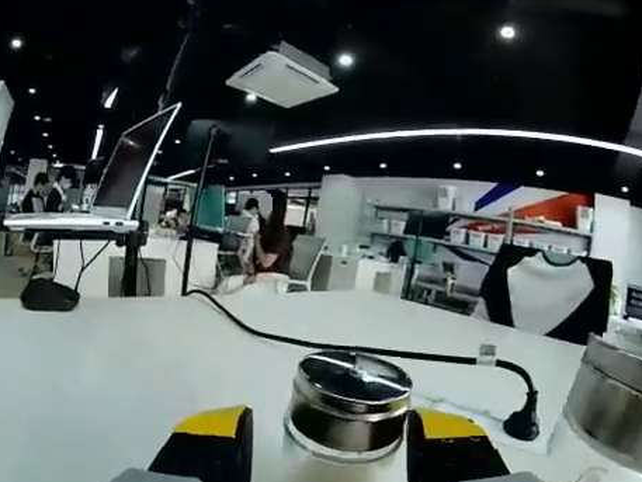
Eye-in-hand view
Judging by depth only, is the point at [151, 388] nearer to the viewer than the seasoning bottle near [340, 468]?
no
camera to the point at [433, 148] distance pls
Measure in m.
about 4.602 m
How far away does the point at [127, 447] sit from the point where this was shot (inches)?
about 4.5 in
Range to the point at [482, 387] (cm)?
about 27.9 cm
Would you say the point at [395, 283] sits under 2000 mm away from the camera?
no
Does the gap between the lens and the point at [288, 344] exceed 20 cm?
yes
